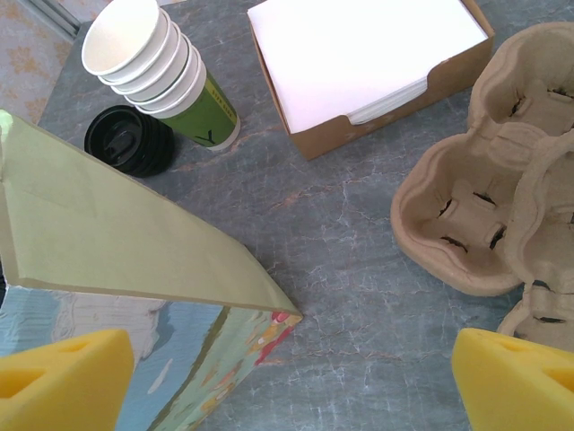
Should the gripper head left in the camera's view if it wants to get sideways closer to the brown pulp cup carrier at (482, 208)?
no

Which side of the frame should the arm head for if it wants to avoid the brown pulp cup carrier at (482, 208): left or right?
left

